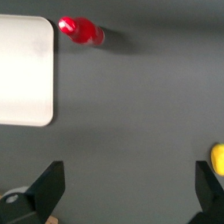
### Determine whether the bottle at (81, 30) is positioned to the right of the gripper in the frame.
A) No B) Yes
A)

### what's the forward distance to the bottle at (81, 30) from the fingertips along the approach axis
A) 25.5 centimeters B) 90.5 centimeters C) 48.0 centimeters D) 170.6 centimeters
A)

